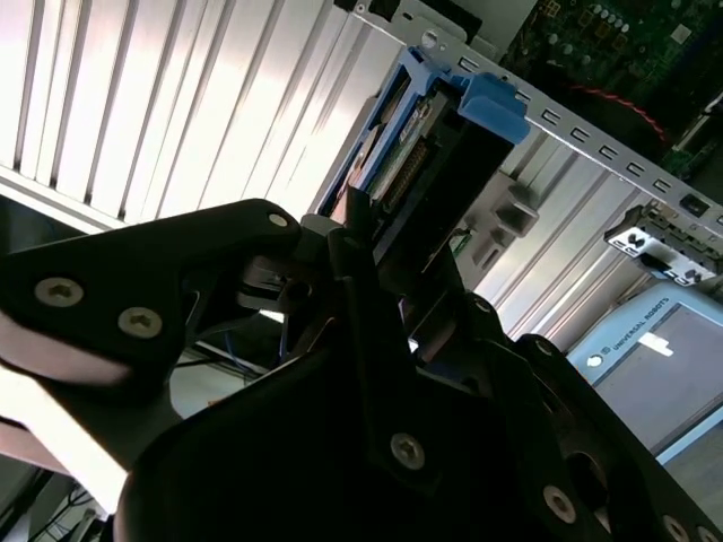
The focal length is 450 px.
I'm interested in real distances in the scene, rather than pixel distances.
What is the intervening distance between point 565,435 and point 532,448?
0.030 m

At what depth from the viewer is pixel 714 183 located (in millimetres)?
400

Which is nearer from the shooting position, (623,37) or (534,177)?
(623,37)

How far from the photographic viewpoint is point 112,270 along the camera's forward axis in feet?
0.250

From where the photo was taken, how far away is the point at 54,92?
1.466 ft

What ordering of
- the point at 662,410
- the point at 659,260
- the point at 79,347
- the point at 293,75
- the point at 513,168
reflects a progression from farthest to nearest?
1. the point at 662,410
2. the point at 513,168
3. the point at 293,75
4. the point at 659,260
5. the point at 79,347

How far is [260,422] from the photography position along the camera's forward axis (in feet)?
0.219

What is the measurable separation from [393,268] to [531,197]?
37.5 cm

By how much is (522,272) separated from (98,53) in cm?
49.3

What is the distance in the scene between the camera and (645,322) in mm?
491

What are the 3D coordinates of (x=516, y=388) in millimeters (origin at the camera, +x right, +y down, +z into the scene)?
(31, 24, 89)

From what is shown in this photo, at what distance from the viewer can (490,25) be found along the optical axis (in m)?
0.258

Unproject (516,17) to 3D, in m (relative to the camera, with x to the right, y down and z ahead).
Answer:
(0.090, -0.145, 0.256)

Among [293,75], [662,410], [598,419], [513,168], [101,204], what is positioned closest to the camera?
[598,419]

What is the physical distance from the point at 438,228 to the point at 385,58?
0.333m

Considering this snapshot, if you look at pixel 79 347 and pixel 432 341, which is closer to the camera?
pixel 79 347

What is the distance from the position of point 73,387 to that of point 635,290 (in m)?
0.565

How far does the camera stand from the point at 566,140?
0.271m

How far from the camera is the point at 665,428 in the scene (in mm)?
586

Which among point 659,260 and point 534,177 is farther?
point 534,177

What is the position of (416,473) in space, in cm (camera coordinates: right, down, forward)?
(0.8, 2.9, 6.3)

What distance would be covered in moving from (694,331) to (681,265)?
210 mm

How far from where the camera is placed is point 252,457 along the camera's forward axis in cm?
6.2
